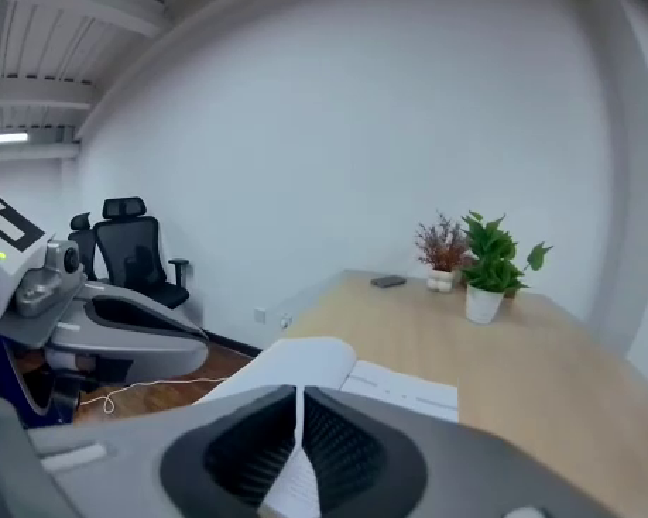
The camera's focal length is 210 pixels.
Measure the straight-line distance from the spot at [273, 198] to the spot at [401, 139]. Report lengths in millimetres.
I'd say 708 millimetres.
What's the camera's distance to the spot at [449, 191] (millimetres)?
The camera is 875 millimetres from the spot at [449, 191].
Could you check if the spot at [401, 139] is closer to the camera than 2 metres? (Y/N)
Y.
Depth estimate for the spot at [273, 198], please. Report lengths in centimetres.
About 114.5 centimetres from the camera.
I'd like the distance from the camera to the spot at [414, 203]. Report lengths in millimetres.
Around 931 millimetres.
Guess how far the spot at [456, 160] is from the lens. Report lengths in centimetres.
It's 84.2 centimetres away.
